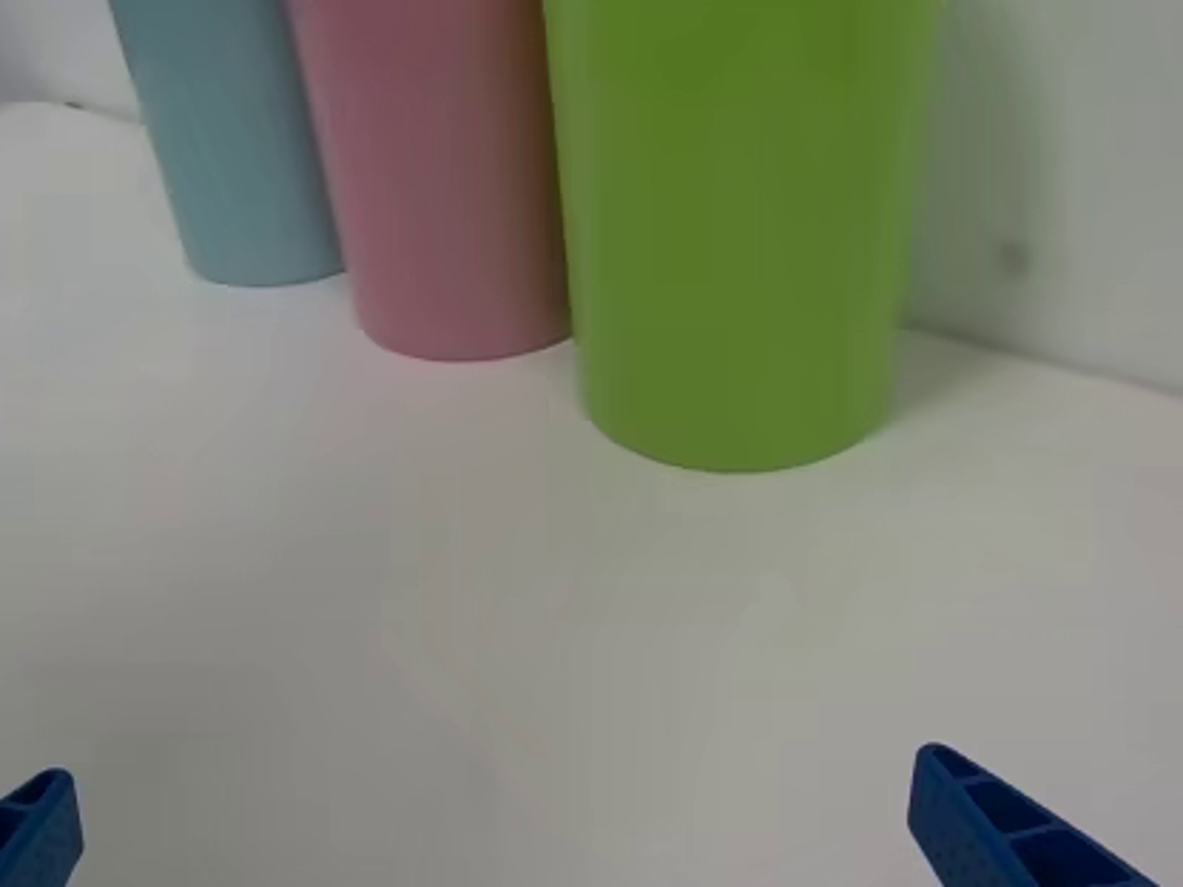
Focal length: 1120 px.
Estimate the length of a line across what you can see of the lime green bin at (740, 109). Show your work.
True size ~ 14.3 cm
Edge pixels: (560, 187), (919, 149)
Apparent size = sqrt((919 - 560)**2 + (187 - 149)**2) = 361 px
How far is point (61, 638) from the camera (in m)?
0.451
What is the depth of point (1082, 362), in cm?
53.2
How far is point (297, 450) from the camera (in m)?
0.544
